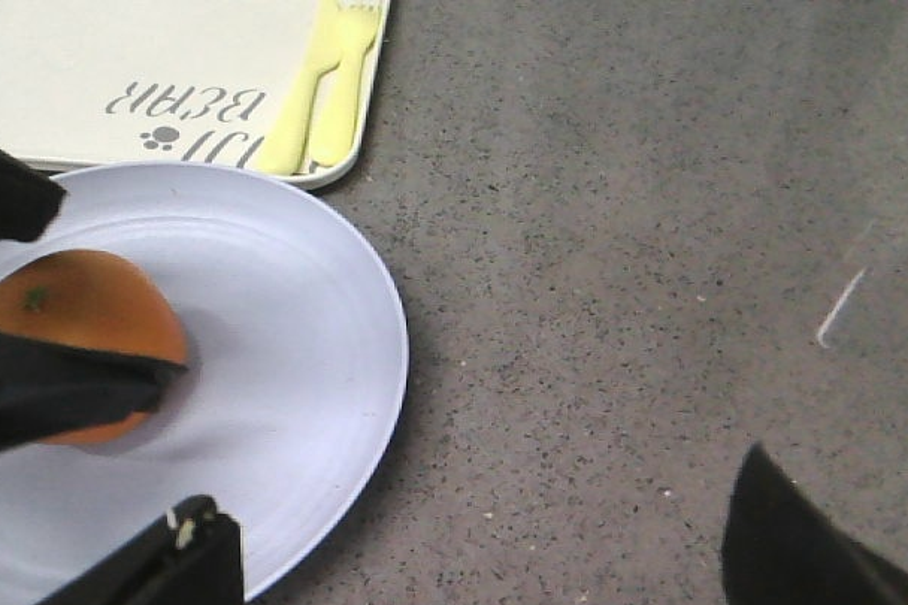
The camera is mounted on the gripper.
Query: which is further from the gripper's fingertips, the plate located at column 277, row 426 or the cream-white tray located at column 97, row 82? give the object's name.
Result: The cream-white tray
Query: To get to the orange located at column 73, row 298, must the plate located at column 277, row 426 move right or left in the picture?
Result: Left
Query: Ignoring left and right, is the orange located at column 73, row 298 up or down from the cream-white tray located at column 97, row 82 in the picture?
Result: Down
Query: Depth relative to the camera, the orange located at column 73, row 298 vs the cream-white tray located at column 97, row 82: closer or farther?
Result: Closer
